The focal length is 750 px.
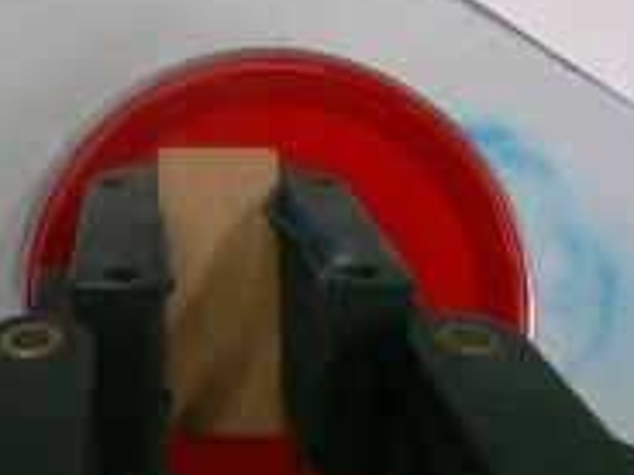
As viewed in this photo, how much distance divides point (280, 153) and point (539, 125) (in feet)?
0.165

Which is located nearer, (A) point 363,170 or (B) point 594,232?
(A) point 363,170

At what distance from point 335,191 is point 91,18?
60 mm

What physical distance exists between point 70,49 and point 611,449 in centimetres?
10.3

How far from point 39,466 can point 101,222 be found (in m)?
0.038

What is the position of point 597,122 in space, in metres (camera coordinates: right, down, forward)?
(0.048, -0.020, 0.145)

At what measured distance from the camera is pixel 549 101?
14.3 cm

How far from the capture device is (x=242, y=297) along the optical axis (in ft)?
0.327

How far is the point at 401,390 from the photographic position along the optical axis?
0.081 m

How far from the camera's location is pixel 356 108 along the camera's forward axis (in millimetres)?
122

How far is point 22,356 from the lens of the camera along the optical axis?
0.228ft

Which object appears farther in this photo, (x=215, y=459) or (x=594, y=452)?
(x=215, y=459)

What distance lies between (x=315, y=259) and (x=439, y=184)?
4.2cm

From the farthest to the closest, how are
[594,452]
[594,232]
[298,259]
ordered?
[594,232]
[298,259]
[594,452]

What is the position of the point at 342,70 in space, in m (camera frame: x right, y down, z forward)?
(0.003, -0.026, 0.121)

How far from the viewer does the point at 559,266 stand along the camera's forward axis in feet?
0.453

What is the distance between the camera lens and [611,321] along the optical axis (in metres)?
0.138

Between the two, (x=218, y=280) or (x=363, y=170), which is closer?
(x=218, y=280)

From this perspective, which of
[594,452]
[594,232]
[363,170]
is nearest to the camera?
[594,452]

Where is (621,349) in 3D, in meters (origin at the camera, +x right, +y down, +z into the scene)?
(0.051, 0.019, 0.138)

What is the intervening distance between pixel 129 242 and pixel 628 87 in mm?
102

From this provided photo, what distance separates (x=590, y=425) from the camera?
0.229 ft

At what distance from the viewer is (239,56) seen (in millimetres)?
118
